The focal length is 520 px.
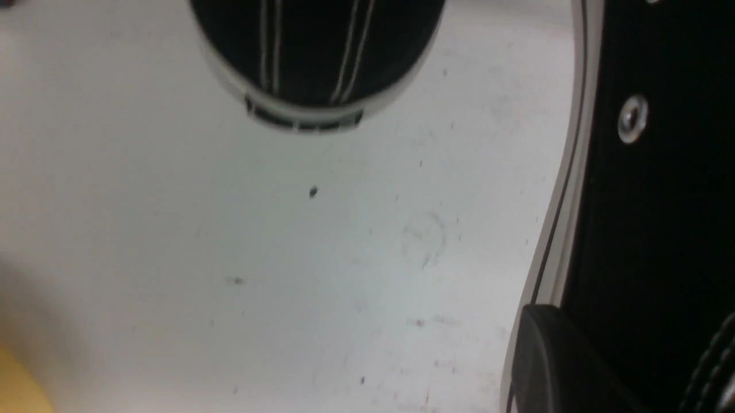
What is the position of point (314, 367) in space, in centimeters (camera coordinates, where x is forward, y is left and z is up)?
(21.9, 2.3, -6.5)

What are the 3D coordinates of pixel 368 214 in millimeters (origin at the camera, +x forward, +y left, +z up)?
(227, 1, -1)

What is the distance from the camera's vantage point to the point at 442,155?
23.4 centimetres

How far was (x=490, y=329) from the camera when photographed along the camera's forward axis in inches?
9.11

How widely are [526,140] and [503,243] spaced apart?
4.9 centimetres

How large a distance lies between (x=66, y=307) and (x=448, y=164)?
0.169 m

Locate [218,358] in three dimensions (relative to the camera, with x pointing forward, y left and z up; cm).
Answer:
(21.4, 6.2, -6.0)

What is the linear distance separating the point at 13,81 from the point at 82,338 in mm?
107

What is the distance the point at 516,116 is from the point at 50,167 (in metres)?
0.201

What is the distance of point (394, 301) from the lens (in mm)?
226

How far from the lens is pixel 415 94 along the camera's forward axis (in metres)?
0.234

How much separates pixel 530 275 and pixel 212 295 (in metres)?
0.139

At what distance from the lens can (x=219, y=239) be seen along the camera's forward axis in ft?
0.712

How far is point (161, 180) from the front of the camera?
0.707 ft

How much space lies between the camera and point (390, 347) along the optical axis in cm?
22.4

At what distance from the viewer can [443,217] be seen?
0.761 ft

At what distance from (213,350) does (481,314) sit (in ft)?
0.380

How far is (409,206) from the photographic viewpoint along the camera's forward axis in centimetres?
23.0
